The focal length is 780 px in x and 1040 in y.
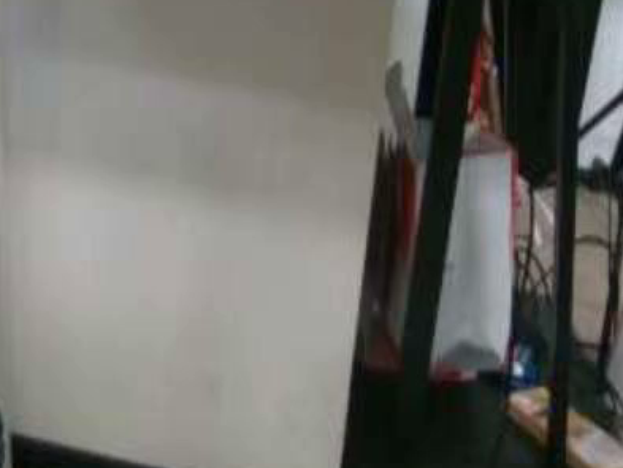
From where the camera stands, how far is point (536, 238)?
1.342 meters

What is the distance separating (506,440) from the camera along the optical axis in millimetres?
1110

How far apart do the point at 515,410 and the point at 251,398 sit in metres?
0.448

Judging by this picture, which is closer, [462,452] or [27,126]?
[27,126]

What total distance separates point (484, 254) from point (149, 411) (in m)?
0.488

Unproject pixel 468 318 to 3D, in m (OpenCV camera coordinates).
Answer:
(0.219, 0.091, 1.106)

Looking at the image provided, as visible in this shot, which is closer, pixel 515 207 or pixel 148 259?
pixel 148 259

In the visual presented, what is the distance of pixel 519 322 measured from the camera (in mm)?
1418

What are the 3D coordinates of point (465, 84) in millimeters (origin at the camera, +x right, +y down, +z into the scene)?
(179, -128, 942)

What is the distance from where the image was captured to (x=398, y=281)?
3.802ft

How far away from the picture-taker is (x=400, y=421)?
1042 millimetres

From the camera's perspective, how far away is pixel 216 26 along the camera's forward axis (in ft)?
2.759

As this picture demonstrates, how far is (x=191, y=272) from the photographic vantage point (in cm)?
90.4

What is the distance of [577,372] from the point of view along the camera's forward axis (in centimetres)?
132.5

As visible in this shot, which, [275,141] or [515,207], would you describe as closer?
[275,141]

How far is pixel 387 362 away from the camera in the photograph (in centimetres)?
120.7

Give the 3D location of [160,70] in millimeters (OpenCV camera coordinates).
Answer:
(-165, -132, 856)

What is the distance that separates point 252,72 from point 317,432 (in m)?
0.330

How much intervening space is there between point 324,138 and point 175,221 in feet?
0.610

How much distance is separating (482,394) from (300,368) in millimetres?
401

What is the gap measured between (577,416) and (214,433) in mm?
538
